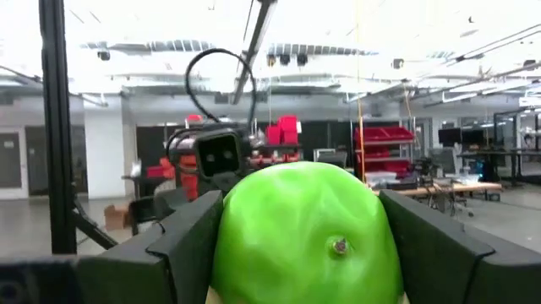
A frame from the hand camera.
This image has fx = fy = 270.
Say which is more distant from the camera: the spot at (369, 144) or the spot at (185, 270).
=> spot at (369, 144)
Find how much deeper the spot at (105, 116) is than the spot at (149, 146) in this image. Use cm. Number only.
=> 130
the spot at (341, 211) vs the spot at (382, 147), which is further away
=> spot at (382, 147)
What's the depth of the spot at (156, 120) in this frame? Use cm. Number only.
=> 501
